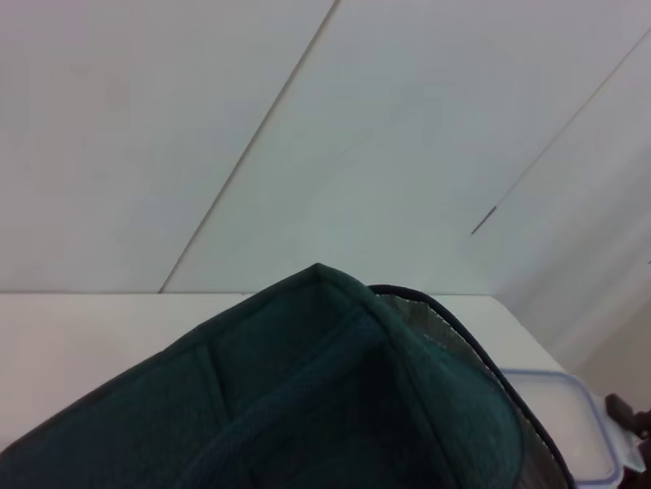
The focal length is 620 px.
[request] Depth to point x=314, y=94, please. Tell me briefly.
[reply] The range from the camera to point x=314, y=94 is 42.6 centimetres.
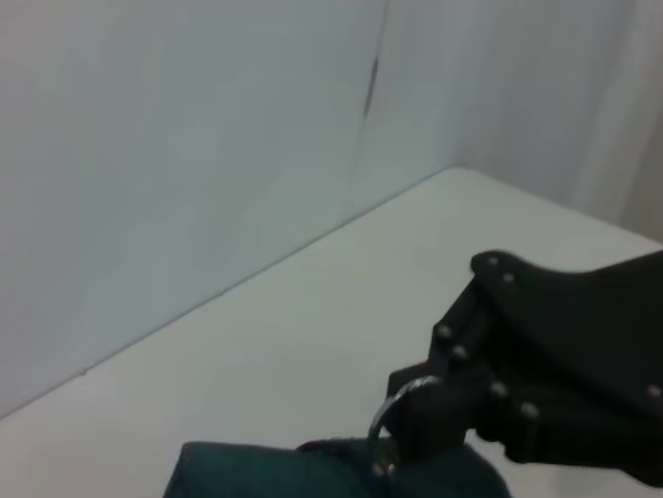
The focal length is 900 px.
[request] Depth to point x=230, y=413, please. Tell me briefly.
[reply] The range from the camera to point x=230, y=413 is 53.9 centimetres.
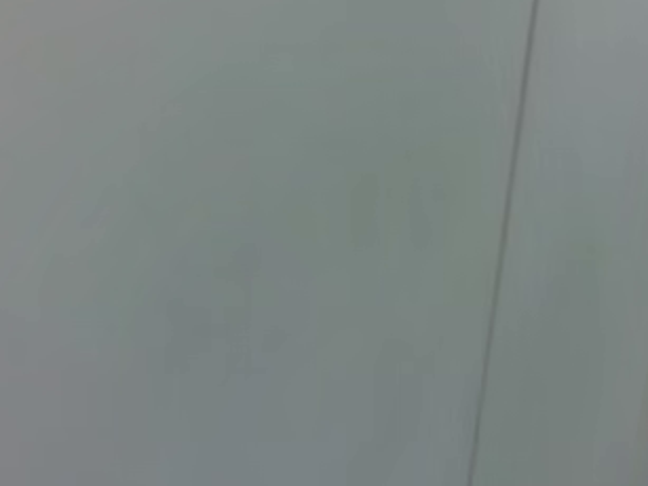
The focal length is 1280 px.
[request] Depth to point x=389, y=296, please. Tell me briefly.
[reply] The range from the camera to point x=389, y=296 is 57.2 centimetres.
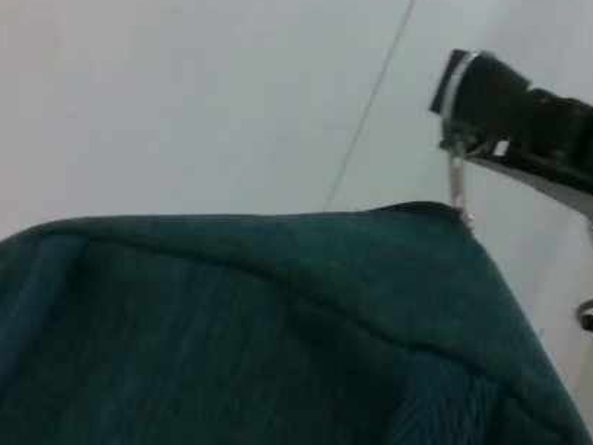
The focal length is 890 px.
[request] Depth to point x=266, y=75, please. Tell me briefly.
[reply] The range from the camera to point x=266, y=75 is 63.7 centimetres.
